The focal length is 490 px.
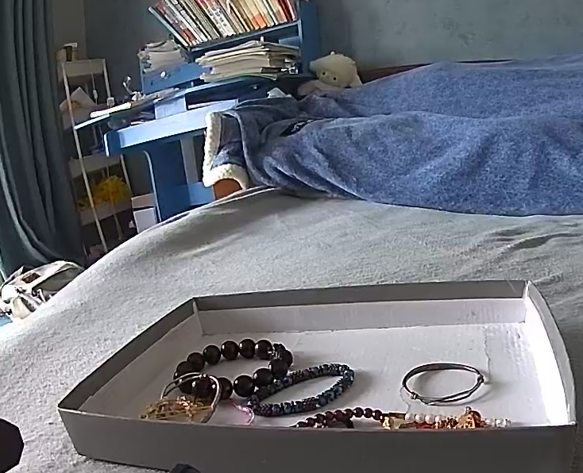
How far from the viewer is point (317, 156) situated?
3.473 ft

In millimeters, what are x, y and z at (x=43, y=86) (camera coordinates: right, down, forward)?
(-1141, -715, 1947)

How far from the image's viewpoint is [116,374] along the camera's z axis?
1.078 ft

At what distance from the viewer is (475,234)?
641 millimetres

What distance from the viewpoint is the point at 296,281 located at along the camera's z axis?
21.52 inches

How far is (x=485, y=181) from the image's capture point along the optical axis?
2.863 feet

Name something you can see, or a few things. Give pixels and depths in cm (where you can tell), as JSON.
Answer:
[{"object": "black bead bracelet", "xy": [235, 362]}, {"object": "shallow grey cardboard tray", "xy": [326, 452], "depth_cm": 20.5}, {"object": "rumpled blue blanket", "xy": [546, 139], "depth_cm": 82.6}, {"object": "dark blue braided bracelet", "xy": [301, 386]}, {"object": "thin silver bangle", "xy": [443, 382]}]

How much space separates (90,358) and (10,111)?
1.83 m

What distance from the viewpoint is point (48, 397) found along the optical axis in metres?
0.37

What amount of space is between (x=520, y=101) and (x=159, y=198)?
1.47m

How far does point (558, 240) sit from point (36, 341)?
641mm

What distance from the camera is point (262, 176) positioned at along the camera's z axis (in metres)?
1.10

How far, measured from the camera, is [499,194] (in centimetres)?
85.6

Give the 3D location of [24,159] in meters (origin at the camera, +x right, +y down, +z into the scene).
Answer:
(-1.154, -0.375, 1.863)

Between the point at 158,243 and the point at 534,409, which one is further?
the point at 158,243

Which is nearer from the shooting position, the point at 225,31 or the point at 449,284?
the point at 449,284

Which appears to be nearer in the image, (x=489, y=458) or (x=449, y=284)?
(x=489, y=458)

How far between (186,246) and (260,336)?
38.9cm
